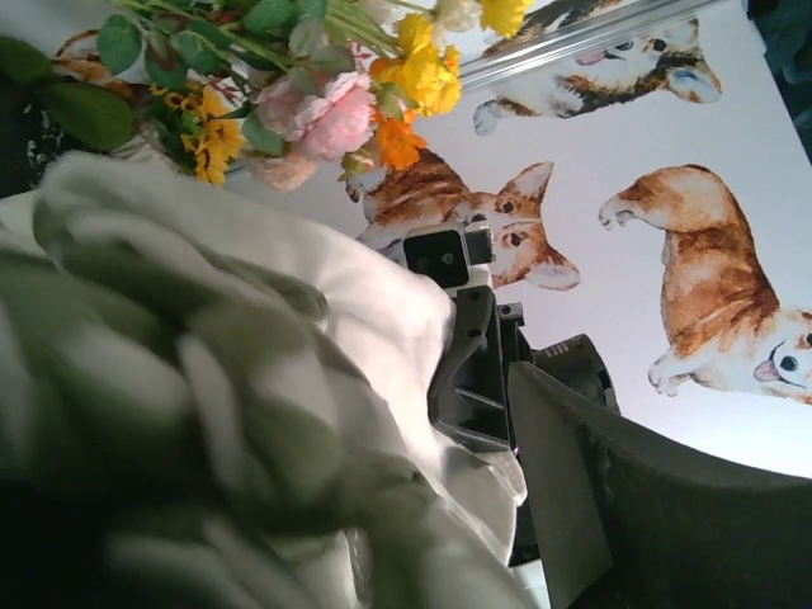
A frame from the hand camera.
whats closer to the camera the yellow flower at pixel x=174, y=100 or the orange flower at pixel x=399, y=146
The orange flower
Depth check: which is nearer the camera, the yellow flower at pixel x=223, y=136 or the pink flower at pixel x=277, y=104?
The pink flower
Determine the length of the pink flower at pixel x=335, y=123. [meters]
About 0.068 m
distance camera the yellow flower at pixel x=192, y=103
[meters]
About 0.649 m
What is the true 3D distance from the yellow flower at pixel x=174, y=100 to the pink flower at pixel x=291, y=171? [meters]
About 0.289 m
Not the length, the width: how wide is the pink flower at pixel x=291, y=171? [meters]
About 0.030 m
